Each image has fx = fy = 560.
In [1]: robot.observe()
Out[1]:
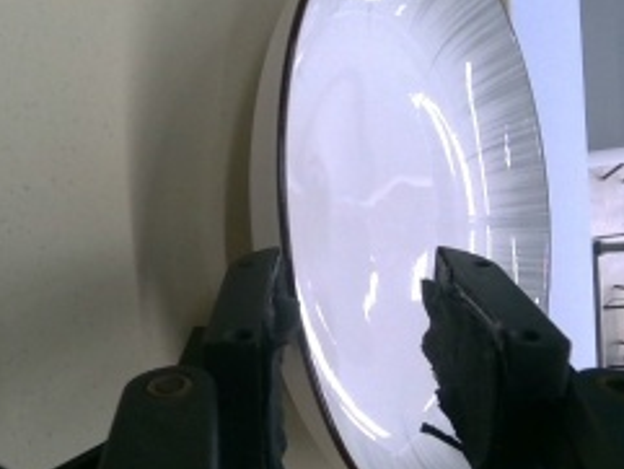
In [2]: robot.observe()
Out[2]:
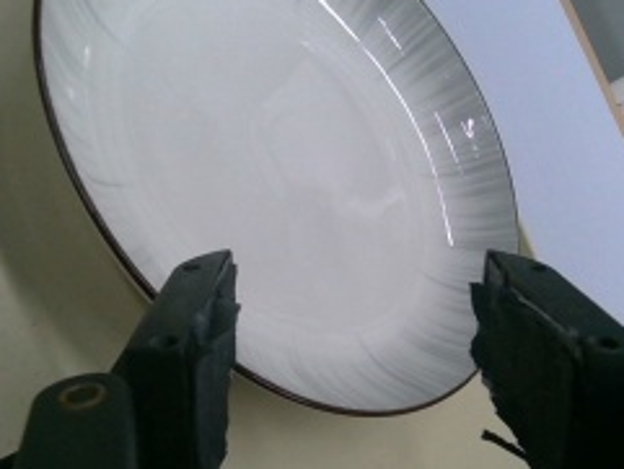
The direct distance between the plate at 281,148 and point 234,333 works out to 118 mm.
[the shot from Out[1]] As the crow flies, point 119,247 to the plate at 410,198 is 121 mm.
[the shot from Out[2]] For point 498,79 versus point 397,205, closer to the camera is point 397,205.
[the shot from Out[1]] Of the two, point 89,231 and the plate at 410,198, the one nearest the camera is point 89,231.
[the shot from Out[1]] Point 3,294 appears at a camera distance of 99 mm.
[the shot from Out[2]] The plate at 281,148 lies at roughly 200 mm from the camera.
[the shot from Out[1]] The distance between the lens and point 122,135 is 120 mm.
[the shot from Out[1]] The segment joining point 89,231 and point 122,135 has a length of 22 mm.
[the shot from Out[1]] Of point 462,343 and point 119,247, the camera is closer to point 462,343.
